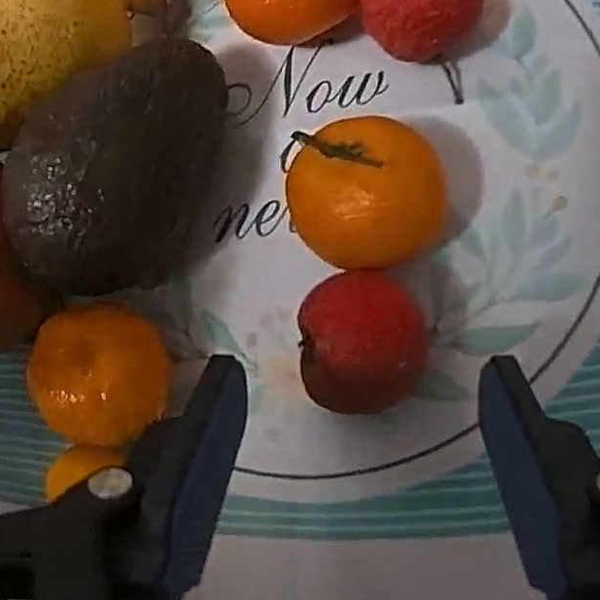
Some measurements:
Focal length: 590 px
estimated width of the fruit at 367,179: 3.8 cm
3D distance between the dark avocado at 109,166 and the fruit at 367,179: 6.5 cm
